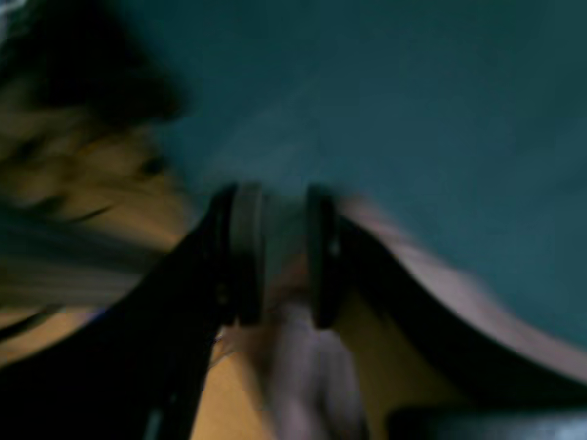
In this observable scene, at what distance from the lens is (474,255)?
0.852 feet

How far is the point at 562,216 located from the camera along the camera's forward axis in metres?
0.259

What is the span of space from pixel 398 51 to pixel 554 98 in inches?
5.30

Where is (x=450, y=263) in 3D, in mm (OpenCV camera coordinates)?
(120, 33, 260)

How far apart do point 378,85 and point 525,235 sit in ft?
0.569

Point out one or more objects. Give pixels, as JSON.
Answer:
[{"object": "T-shirt", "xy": [440, 293]}]

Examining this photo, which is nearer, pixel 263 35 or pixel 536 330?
pixel 536 330

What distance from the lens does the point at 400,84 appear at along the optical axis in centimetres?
30.4

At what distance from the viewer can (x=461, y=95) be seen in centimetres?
29.4

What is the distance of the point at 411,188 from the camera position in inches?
10.98

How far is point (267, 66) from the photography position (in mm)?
327

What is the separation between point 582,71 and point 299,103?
0.238 meters

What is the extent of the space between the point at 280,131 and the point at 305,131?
0.023 meters

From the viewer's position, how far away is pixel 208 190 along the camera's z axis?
30.5cm

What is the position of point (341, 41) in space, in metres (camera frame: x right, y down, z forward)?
(0.046, -0.173, 0.325)

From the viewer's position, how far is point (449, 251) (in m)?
0.263
